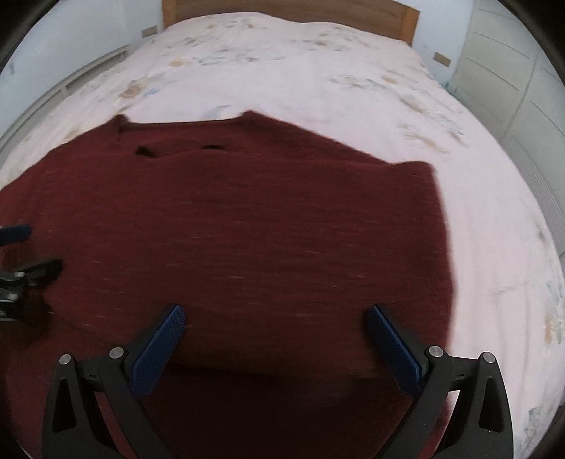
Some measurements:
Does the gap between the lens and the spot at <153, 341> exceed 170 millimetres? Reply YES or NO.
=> NO
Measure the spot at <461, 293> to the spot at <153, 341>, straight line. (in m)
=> About 0.197 metres, straight-line.
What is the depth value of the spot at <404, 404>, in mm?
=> Maybe 77 millimetres.
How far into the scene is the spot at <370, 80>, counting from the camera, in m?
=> Approximately 0.350 metres.
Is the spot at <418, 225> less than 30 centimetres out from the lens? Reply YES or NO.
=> YES
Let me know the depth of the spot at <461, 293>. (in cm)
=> I'd estimate 12.0 centimetres.
